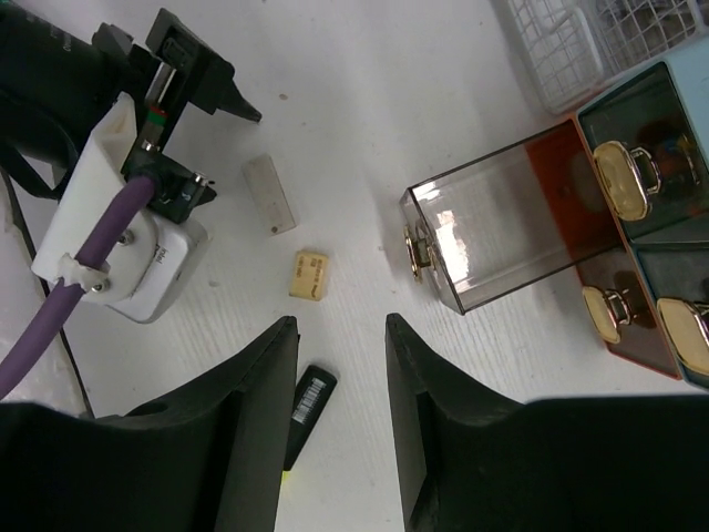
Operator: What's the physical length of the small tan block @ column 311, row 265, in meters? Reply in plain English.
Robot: The longest measurement of the small tan block @ column 311, row 265 is around 0.032 meters.
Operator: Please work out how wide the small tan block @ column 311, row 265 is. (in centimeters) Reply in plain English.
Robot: The width across the small tan block @ column 311, row 265 works out to 2.1 centimeters.
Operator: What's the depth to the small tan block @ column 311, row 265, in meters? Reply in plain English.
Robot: From the viewpoint of this photo, the small tan block @ column 311, row 265 is 0.305 meters away.
